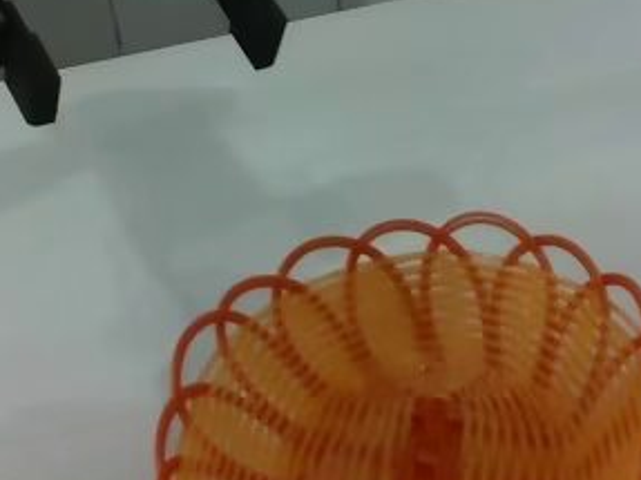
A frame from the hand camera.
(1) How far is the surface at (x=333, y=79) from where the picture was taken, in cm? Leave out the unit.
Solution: 71.4
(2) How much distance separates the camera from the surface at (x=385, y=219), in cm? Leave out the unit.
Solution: 57.2
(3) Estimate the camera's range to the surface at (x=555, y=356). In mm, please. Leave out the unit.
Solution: 424
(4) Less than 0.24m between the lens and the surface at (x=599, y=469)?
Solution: No.
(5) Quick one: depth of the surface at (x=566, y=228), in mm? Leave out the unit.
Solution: 544
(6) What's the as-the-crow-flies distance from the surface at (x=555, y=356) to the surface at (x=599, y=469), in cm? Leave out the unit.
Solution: 5.2
